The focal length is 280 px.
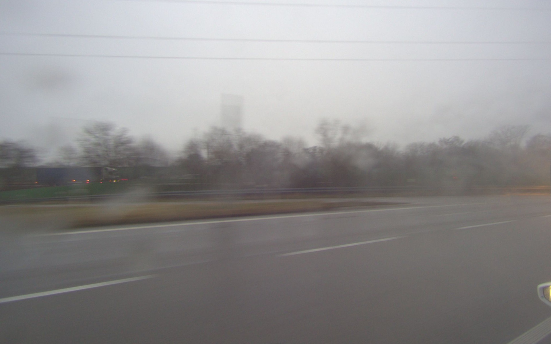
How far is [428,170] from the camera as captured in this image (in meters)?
23.8

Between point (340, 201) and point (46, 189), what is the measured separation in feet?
121

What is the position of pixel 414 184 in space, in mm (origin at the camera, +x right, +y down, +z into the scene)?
(11200, 798, 23142)

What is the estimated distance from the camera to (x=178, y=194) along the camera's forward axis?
26.0m

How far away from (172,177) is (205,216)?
19.2 m

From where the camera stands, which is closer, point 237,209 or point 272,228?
point 272,228

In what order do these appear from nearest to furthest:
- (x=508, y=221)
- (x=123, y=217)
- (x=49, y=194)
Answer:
(x=123, y=217) < (x=508, y=221) < (x=49, y=194)

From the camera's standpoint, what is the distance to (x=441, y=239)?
643 centimetres

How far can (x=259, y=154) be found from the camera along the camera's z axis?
26845 millimetres

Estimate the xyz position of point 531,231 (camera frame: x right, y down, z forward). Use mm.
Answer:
(6882, 1487, 7652)

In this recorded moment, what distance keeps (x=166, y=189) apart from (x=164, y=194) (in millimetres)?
461

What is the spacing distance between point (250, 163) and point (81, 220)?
63.6 feet

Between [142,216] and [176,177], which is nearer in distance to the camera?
[142,216]

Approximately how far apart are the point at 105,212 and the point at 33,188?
3632 cm

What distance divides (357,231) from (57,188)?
36428 millimetres

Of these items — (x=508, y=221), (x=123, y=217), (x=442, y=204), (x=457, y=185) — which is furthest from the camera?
(x=457, y=185)

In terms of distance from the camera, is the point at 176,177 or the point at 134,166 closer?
the point at 176,177

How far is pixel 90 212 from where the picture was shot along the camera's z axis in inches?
368

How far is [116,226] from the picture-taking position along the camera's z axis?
8.03 m

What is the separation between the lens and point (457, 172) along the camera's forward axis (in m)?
24.5

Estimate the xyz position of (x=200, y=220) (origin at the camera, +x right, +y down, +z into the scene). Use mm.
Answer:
(-2404, 1392, 8835)

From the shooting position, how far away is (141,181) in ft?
82.1

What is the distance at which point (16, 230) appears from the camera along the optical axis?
6982 mm
